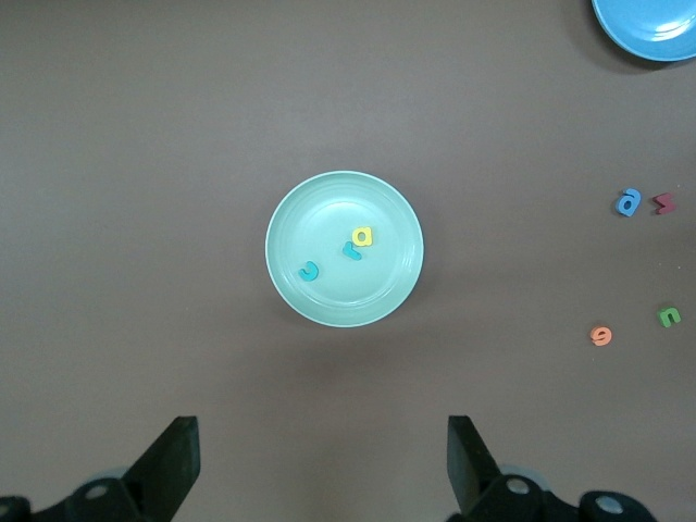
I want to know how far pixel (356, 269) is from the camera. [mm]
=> 549 millimetres
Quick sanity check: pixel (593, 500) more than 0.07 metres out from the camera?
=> yes
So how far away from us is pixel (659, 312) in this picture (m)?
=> 0.566 metres
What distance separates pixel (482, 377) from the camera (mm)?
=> 580 millimetres
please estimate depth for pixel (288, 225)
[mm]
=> 533 millimetres
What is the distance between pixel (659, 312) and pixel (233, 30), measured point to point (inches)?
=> 26.1 inches
